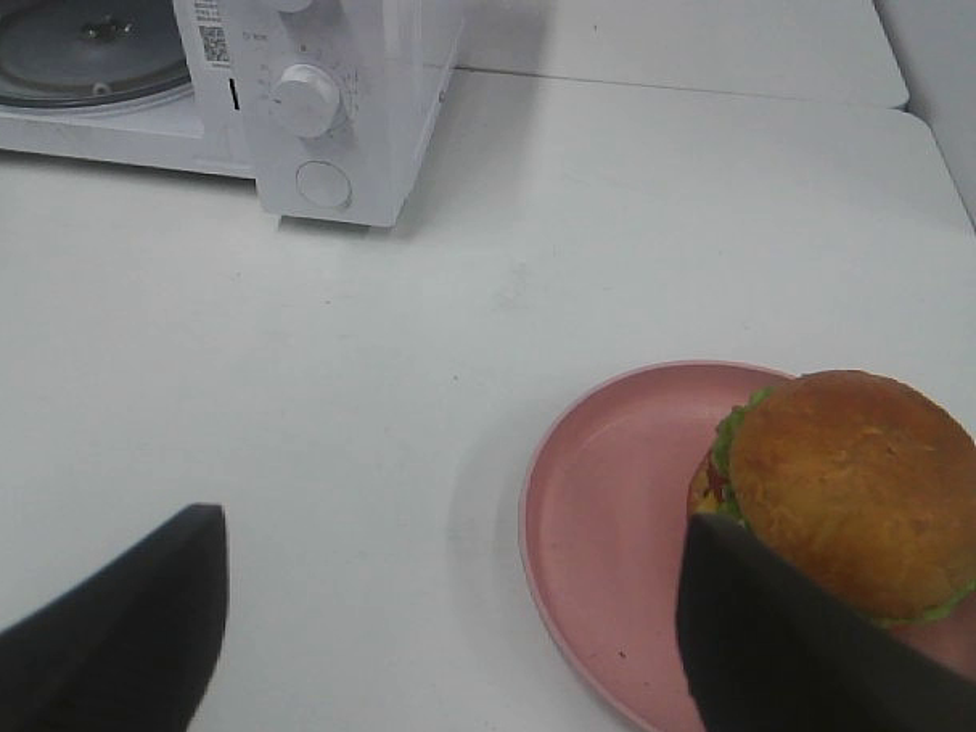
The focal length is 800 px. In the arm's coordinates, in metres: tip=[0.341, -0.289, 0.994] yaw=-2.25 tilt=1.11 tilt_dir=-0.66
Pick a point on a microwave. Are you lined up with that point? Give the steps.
Microwave: at (351, 97)
Going straight down, the gripper lands: below the picture
Offset right in the picture ≈ -0.059 m
Offset up in the picture ≈ 0.361 m
Picture right, in the arm's axes = (cos(yaw), sin(yaw)) = (cos(-2.25), sin(-2.25)) = (-0.628, -0.778)
Picture up, in the arm's axes = (-sin(yaw), cos(yaw)) = (0.778, -0.628)
Move = offset right · picture right + offset up · picture up = -0.059 · (-0.628, -0.778) + 0.361 · (0.778, -0.628) = (0.318, -0.181) m
Target = tip + move = (0.341, -0.289) + (0.318, -0.181) = (0.659, -0.470) m
Length of the move = √(0.318² + (-0.181)²) = 0.366 m
Lined up (within 0.02 m)? 0.366 ≥ 0.02, so no
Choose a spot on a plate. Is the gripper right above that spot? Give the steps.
Plate: at (615, 533)
Going straight down, the gripper lands: below the picture
Offset right in the picture ≈ 0.076 m
Offset up in the picture ≈ 0.145 m
Picture right, in the arm's axes = (cos(yaw), sin(yaw)) = (cos(-2.25), sin(-2.25)) = (-0.628, -0.778)
Picture up, in the arm's axes = (-sin(yaw), cos(yaw)) = (0.778, -0.628)
Move = offset right · picture right + offset up · picture up = 0.076 · (-0.628, -0.778) + 0.145 · (0.778, -0.628) = (0.065, -0.150) m
Target = tip + move = (0.341, -0.289) + (0.065, -0.150) = (0.406, -0.439) m
Length of the move = √(0.065² + (-0.150)²) = 0.163 m
Lined up (within 0.02 m)? 0.163 ≥ 0.02, so no
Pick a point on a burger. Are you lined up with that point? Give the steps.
Burger: at (856, 491)
Going straight down, the gripper lands: below the picture
Offset right in the picture ≈ 0.152 m
Offset up in the picture ≈ 0.114 m
Picture right, in the arm's axes = (cos(yaw), sin(yaw)) = (cos(-2.25), sin(-2.25)) = (-0.628, -0.778)
Picture up, in the arm's axes = (-sin(yaw), cos(yaw)) = (0.778, -0.628)
Move = offset right · picture right + offset up · picture up = 0.152 · (-0.628, -0.778) + 0.114 · (0.778, -0.628) = (-0.007, -0.190) m
Target = tip + move = (0.341, -0.289) + (-0.007, -0.190) = (0.334, -0.479) m
Length of the move = √((-0.007)² + (-0.190)²) = 0.190 m
Lined up (within 0.02 m)? 0.190 ≥ 0.02, so no
